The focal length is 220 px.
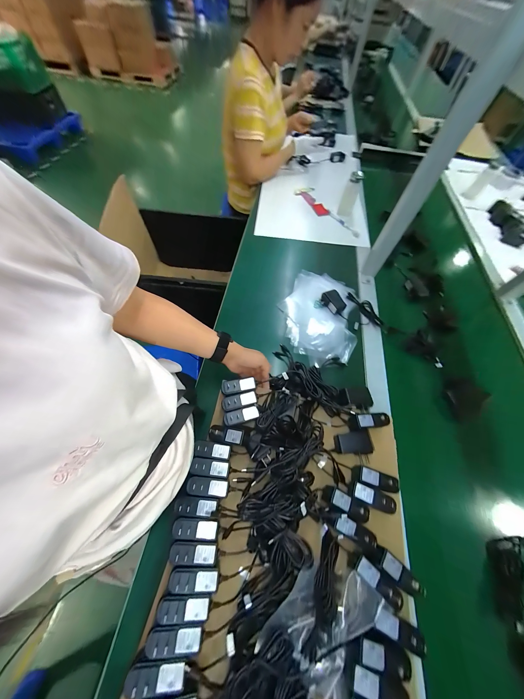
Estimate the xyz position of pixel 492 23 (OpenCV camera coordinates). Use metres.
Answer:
(0.559, -0.791, 0.535)

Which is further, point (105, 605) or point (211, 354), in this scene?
point (105, 605)

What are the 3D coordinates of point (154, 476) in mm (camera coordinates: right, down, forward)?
(-148, 174, 303)

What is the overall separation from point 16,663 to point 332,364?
1.25 metres

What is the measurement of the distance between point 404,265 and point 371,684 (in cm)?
96.9

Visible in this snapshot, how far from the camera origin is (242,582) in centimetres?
35.2

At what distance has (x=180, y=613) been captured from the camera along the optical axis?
0.998 ft

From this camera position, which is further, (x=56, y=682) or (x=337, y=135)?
(x=337, y=135)

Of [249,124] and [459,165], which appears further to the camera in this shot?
[459,165]

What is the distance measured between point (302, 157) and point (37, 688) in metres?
2.19

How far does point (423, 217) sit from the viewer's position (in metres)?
0.96

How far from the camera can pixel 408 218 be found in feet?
1.95

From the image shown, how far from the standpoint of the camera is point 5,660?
1.123ft

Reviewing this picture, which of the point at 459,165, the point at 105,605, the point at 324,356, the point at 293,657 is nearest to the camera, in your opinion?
the point at 293,657

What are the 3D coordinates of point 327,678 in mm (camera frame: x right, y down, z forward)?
(87, 439, 294)

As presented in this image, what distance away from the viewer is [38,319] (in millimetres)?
148

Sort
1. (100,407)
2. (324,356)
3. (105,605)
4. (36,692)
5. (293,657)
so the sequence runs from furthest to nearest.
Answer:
(105,605) → (36,692) → (324,356) → (293,657) → (100,407)

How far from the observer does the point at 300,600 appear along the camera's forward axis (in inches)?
13.09

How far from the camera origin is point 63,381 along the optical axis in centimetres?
15.3

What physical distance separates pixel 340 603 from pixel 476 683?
79.5 cm

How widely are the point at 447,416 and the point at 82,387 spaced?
719 millimetres

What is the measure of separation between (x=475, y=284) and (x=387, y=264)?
28.9 cm

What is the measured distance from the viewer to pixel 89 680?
0.72 meters
